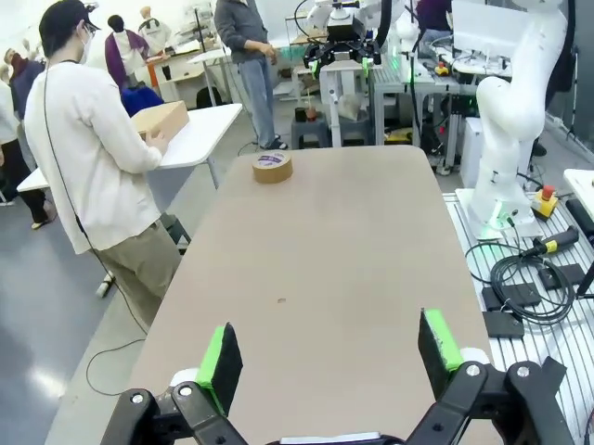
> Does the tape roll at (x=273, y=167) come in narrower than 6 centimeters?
no
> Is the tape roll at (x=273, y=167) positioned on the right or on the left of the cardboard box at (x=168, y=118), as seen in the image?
right
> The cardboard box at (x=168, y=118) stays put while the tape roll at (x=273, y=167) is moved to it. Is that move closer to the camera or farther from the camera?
farther
